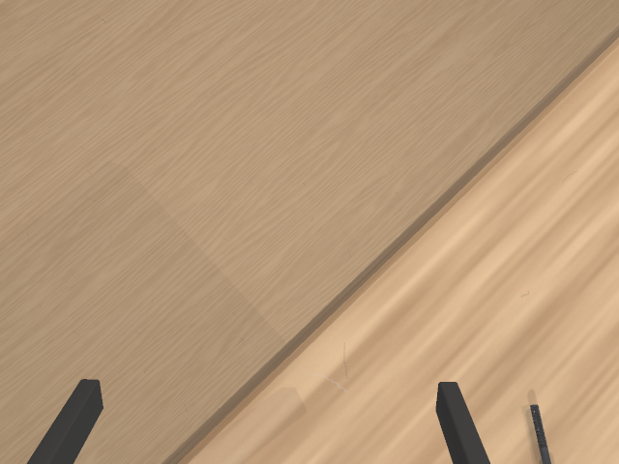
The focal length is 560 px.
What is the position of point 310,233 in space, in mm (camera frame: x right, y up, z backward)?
(3, -3, -982)

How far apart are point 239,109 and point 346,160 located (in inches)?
8.38

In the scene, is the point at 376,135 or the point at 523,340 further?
the point at 376,135

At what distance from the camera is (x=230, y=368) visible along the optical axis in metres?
0.93

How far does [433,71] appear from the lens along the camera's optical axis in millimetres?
1057

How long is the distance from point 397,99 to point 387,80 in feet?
0.13

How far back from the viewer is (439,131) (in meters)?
1.04

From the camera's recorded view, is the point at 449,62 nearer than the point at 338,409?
No

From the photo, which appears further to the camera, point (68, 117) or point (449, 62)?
point (449, 62)

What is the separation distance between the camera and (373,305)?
195mm

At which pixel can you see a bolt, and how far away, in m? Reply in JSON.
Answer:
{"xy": [540, 434], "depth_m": 0.194}

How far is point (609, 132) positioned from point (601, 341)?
81 millimetres

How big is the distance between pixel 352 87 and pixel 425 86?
0.14 meters

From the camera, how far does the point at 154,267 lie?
93.2 centimetres

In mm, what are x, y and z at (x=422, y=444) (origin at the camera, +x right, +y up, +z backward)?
(39, -73, -191)

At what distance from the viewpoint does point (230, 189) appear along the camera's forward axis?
3.176ft

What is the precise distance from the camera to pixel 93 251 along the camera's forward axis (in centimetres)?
91.9

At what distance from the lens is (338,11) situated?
104.1 cm
